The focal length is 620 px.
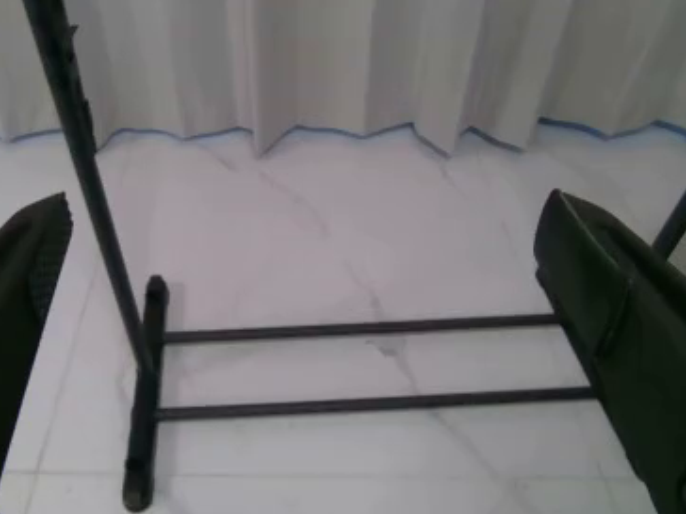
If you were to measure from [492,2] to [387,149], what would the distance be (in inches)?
15.17

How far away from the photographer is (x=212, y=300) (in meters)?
1.098

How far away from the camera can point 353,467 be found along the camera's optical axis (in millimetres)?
917

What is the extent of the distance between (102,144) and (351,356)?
77.4cm

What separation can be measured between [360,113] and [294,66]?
186 mm

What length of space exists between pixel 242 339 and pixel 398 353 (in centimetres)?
26.5

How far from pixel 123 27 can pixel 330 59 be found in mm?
448

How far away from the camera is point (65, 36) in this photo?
0.471m

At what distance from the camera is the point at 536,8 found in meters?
1.230

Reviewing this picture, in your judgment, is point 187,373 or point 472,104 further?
point 472,104

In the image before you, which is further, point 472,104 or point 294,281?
point 472,104

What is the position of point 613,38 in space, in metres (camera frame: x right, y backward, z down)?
(0.551, -1.322, -0.453)

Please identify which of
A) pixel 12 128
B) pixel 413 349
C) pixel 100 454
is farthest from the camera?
pixel 12 128

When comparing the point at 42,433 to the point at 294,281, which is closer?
the point at 42,433

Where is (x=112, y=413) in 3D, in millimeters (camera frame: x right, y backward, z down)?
(-367, -936, 250)

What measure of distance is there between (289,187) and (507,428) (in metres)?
0.645

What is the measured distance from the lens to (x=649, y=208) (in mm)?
1359

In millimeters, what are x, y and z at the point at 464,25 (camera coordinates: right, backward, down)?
(234, -1218, -456)

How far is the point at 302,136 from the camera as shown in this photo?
4.730 ft

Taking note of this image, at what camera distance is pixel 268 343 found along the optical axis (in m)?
1.046

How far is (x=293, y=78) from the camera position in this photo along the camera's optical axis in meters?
1.328

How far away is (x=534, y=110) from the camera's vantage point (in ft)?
4.453

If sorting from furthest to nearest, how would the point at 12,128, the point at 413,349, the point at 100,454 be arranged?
the point at 12,128, the point at 413,349, the point at 100,454
